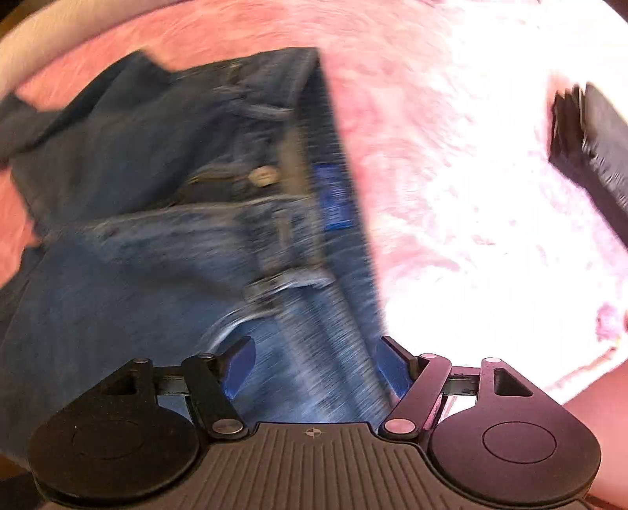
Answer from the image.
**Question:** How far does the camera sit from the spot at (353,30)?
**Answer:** 37.0 cm

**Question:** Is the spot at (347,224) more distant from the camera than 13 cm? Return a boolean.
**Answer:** true

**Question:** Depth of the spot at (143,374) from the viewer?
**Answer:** 7.7 cm

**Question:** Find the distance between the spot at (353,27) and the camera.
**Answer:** 37.4 cm

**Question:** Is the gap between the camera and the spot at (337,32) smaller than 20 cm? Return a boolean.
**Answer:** false

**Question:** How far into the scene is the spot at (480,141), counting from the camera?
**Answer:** 29.3 cm

